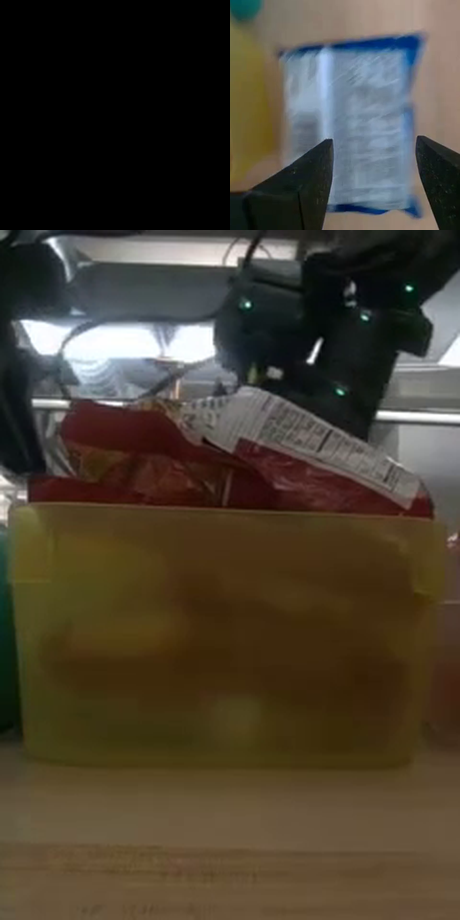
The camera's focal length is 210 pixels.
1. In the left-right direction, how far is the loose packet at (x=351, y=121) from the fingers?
Left: 0.012m
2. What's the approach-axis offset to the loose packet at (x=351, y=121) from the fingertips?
0.046m
